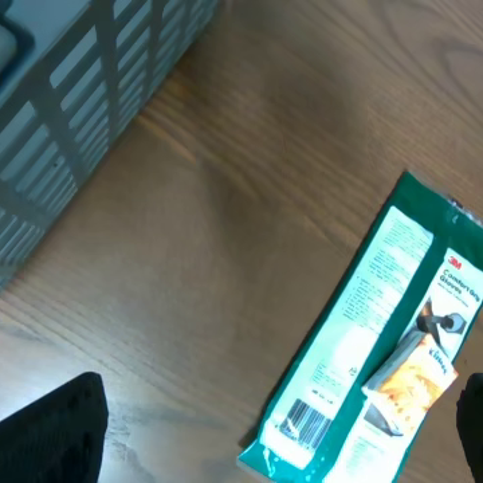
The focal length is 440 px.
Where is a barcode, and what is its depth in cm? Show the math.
Pixel: (303, 427)
Edges: (287, 413), (323, 437)
Apparent size = √((323 - 287)² + (437 - 413)²) = 43 px
Physical size ≈ 3.7 cm
Distance from the camera = focal length · physical size / apparent size = 440 · 3.7 / 43 = 37.9 cm
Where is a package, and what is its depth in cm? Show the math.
Pixel: (413, 287)
Edges: (320, 316), (444, 387)
Apparent size = √((444 - 320)² + (387 - 316)²) = 143 px
Physical size ≈ 12.2 cm
Distance from the camera = focal length · physical size / apparent size = 440 · 12.2 / 143 = 37.5 cm
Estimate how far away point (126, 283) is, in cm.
34.8
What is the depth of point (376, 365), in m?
0.383
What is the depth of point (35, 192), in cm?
21.6
